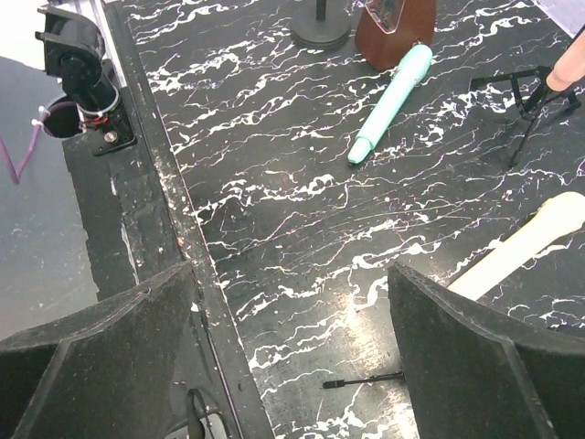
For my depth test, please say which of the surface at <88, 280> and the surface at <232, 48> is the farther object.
the surface at <232, 48>
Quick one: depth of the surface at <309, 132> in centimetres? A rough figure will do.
approximately 56 centimetres
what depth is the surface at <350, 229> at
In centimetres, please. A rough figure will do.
approximately 49 centimetres
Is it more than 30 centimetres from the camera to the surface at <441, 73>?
yes
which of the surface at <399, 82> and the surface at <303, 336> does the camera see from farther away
the surface at <399, 82>
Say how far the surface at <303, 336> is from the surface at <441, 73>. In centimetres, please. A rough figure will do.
approximately 48 centimetres
